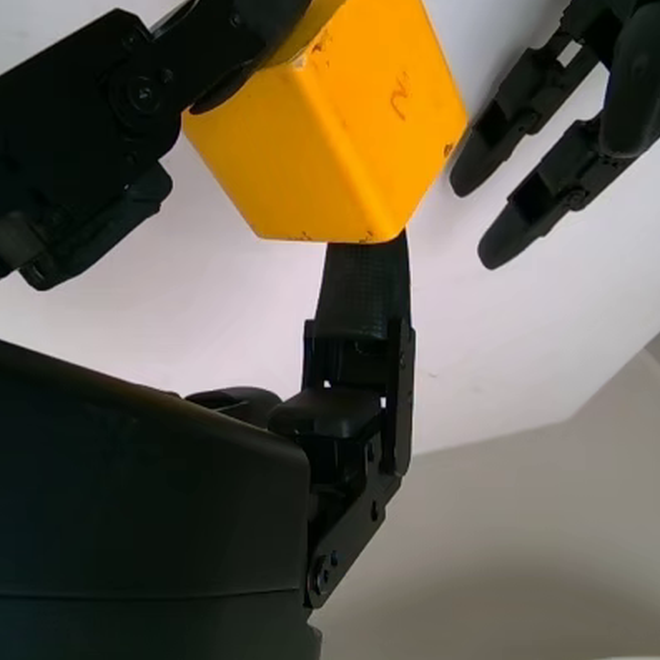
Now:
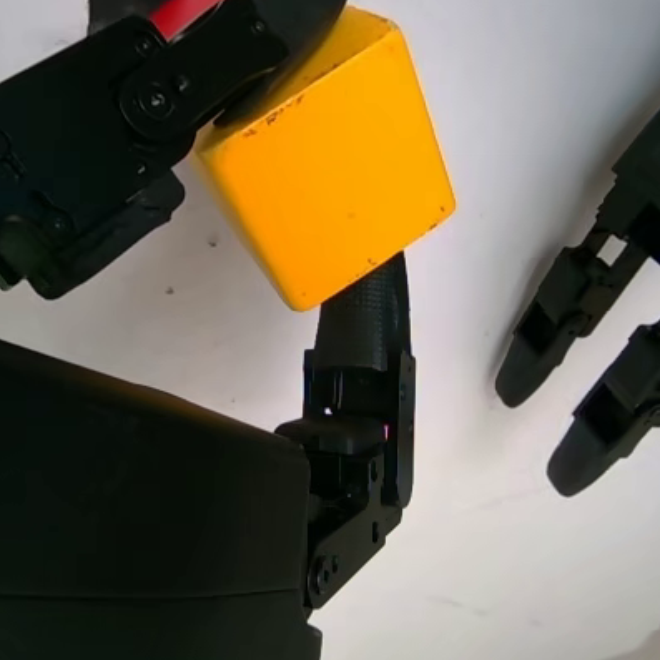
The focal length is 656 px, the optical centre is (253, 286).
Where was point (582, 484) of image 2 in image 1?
[504, 259]
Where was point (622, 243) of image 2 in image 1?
[578, 46]
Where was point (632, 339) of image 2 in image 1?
[566, 133]
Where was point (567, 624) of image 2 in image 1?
[494, 395]
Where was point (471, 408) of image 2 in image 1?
[430, 195]
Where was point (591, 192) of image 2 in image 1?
out of view
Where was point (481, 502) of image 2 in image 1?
[431, 282]
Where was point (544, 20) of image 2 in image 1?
out of view
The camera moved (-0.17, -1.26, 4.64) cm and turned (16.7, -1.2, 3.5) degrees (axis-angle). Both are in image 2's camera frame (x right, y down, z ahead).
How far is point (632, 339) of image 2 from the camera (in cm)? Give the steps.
Match in image 1: (566, 133)
Lens distortion: small
Without the rotation = (566, 133) rotated by (-16.7, 1.2, -3.5) degrees = (570, 307)
Disparity in x = 570 - 632 = -62 px
Pixels from centre = 570 - 253 = 317 px
Depth = (focal length * move right - pixels from centre * move ahead) / disparity = (656 * (-0.17) - 317 * 4.64) / (-62) = (-111.52 - 1470.88) / (-62) = -1582.4 / (-62) = 25.5 cm
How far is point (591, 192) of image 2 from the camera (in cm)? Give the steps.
Match in image 1: out of view, so can't triangulate
Depth: about 31.6 cm
